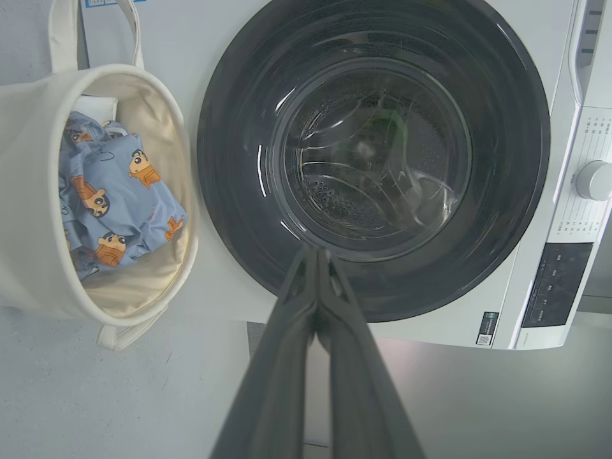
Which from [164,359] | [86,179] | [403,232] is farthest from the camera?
[164,359]

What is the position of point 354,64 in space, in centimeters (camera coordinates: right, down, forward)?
(6.9, -23.4, 43.1)

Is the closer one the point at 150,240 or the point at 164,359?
the point at 150,240

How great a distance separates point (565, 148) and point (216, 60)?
1.678 feet

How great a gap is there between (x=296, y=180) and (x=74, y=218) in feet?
0.959

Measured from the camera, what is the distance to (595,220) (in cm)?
44.6

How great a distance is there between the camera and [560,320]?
0.501m

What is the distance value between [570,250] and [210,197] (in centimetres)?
57.0

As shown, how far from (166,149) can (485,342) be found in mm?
608

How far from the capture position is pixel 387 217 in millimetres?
489

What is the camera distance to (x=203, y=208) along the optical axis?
0.532 metres

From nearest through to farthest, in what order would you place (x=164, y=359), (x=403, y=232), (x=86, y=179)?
(x=86, y=179) < (x=403, y=232) < (x=164, y=359)

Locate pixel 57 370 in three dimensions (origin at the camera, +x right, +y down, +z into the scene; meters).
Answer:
(-0.423, 0.240, 0.549)

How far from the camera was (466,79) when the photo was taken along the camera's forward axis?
0.389m

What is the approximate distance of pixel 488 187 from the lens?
1.369 ft

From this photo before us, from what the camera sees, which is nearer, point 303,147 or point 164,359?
point 303,147

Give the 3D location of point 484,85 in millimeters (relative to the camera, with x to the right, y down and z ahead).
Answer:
(230, -186, 381)

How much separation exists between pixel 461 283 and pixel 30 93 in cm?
53.8

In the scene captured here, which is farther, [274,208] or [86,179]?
[274,208]

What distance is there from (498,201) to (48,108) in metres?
0.504

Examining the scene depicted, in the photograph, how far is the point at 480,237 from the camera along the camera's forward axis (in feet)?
1.427

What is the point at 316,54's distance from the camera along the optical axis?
0.431m

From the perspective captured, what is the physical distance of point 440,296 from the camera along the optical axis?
461 millimetres
